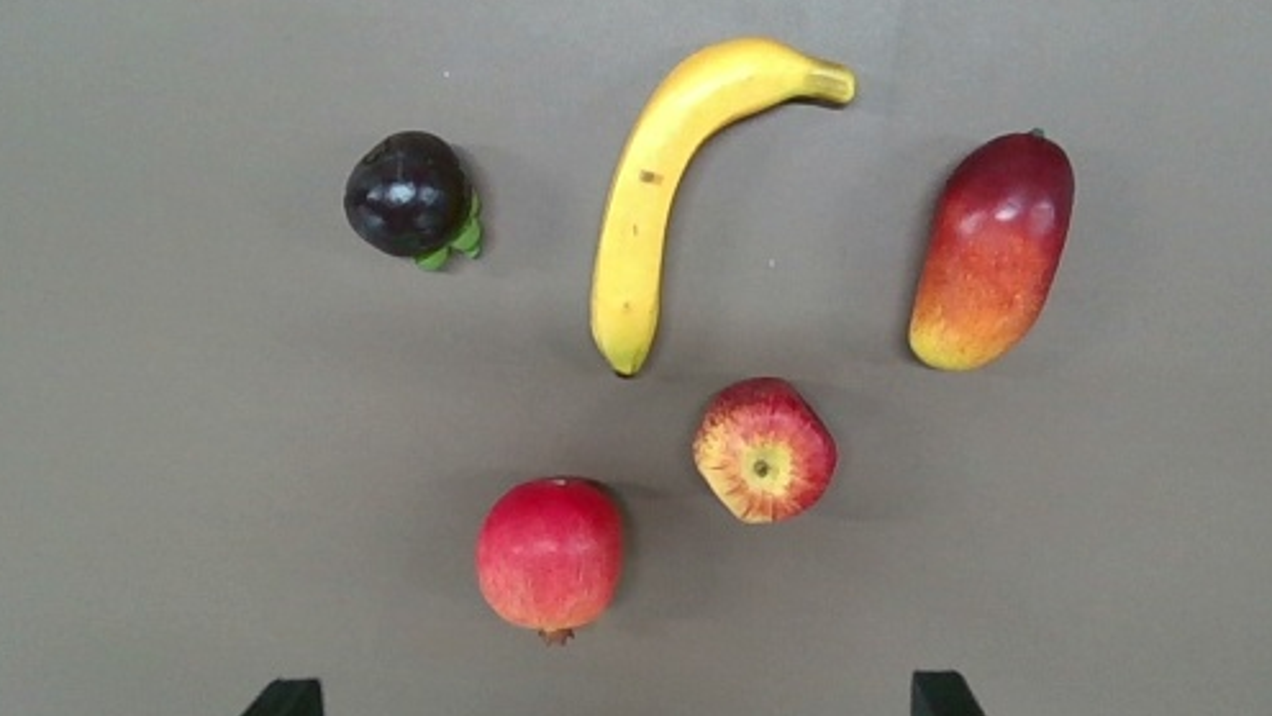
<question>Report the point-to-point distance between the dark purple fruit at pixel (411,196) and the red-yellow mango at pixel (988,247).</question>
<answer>around 10.7 inches</answer>
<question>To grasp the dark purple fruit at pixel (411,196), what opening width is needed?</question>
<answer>around 2.4 inches</answer>
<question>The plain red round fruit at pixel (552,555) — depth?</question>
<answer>around 19.4 inches</answer>
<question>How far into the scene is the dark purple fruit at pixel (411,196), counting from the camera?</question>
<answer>around 18.6 inches</answer>
